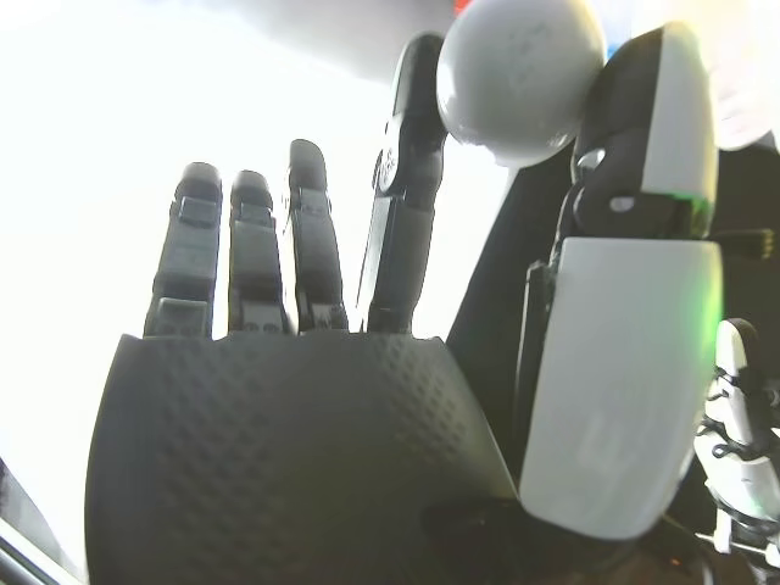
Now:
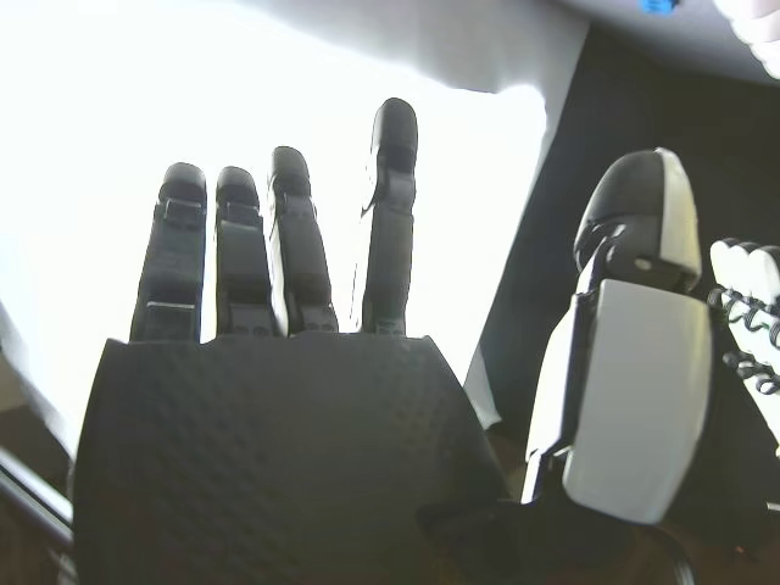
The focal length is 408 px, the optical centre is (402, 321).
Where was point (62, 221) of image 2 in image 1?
[10, 214]
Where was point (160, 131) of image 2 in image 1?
[122, 129]
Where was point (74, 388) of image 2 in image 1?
[14, 386]
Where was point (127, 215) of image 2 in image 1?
[82, 212]
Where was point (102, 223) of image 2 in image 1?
[54, 219]
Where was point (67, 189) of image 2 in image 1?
[18, 182]
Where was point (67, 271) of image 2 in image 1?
[13, 266]
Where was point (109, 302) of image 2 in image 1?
[56, 300]
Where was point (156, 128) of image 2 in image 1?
[119, 126]
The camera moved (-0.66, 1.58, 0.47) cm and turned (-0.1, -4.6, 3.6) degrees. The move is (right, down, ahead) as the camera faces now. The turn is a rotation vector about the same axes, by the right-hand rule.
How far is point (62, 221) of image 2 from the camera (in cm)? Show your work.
In image 1: (10, 214)
Lens distortion: too large to triangulate
Depth: about 30.0 cm
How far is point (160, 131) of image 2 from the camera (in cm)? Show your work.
In image 1: (122, 129)
Lens distortion: too large to triangulate
Depth: about 31.1 cm
